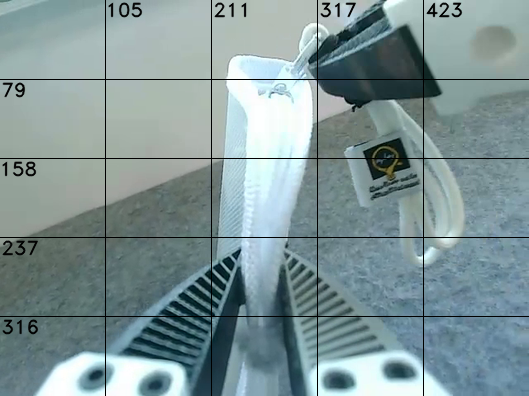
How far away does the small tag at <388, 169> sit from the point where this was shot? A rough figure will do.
171 mm
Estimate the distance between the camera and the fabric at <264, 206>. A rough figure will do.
119 mm
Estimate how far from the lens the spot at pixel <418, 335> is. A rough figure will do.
262 mm
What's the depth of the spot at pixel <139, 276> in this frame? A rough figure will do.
381 mm
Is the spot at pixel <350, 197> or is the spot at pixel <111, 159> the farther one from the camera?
the spot at pixel <111, 159>
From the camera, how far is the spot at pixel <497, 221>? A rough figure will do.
325 mm
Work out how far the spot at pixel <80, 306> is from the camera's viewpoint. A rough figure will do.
366 mm
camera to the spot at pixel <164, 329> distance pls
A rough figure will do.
92 mm
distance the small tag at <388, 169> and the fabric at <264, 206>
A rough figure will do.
78 mm
